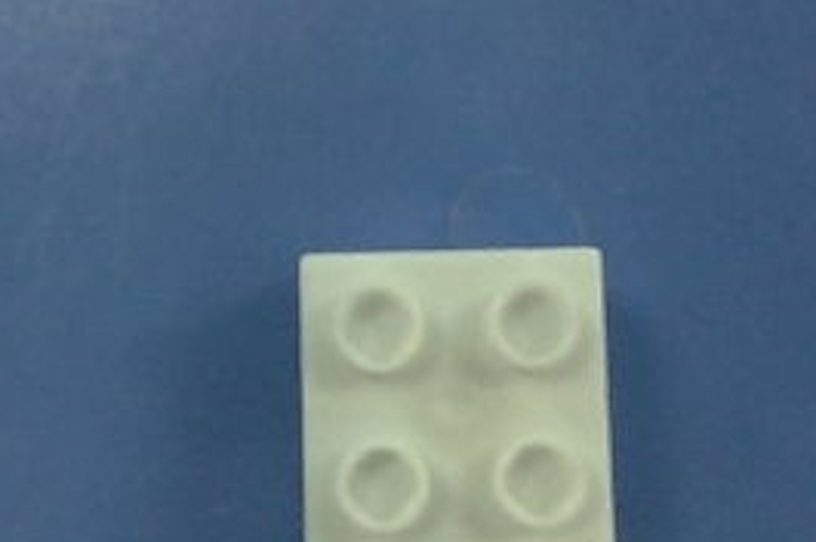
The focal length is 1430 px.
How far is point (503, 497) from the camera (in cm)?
14.6
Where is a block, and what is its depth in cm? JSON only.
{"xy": [460, 444], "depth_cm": 14.8}
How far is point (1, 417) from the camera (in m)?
0.166
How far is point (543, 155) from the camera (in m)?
0.171
